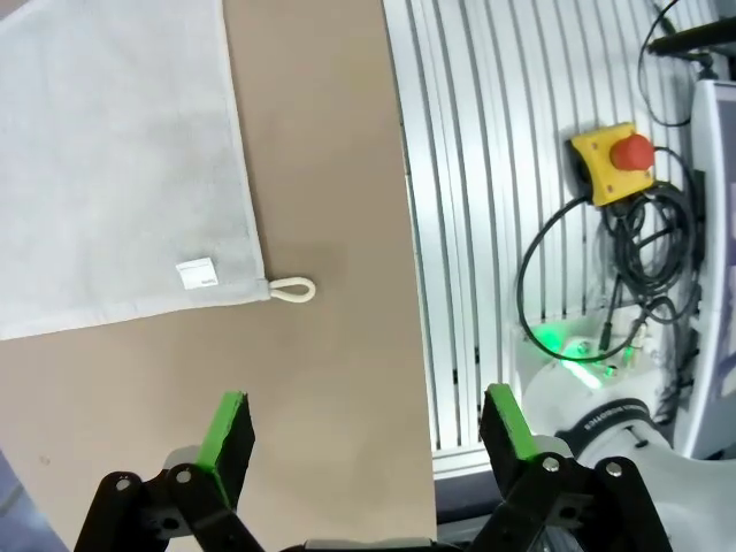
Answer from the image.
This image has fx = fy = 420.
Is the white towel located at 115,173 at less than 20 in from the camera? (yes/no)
Yes.
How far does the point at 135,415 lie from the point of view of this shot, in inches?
The camera is 14.7 in from the point at 135,415.
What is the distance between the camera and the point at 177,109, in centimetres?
Roughly 28.6 cm from the viewpoint.
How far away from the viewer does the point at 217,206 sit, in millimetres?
Its depth is about 311 mm.
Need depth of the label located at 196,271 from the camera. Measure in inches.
12.9 in.
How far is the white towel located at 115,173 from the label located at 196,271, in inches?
It's about 4.4 in.
